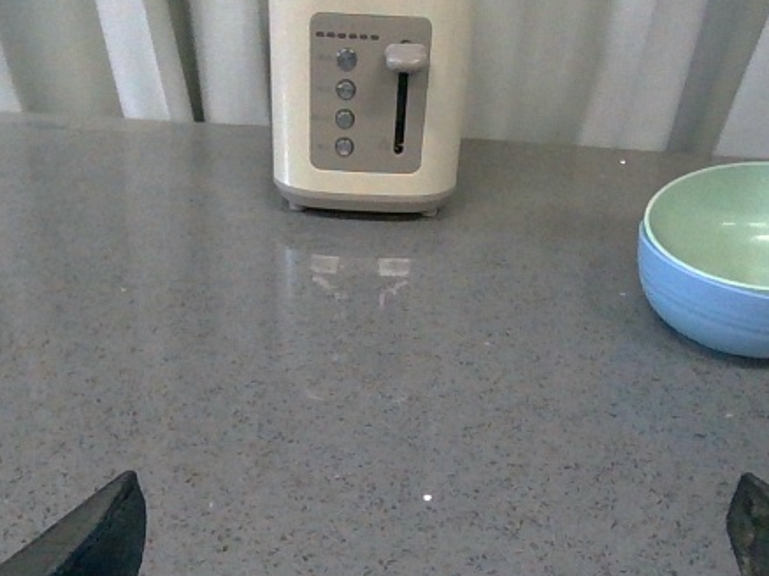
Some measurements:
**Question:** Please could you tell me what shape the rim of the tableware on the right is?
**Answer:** The rim is round.

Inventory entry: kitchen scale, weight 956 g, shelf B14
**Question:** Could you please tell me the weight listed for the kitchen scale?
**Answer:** 956 g

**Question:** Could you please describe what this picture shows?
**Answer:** A cream toaster stands on a speckled grey surface in front of pale curtains, with a green bowl nested in a blue one on the right and dark gripper fingertips at the bottom corners.

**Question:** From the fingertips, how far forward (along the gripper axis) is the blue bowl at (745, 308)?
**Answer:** 25.5 centimeters.

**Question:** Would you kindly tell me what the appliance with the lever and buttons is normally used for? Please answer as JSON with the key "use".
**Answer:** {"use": "toasting bread"}

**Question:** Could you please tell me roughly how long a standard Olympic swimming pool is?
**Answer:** 50 metres

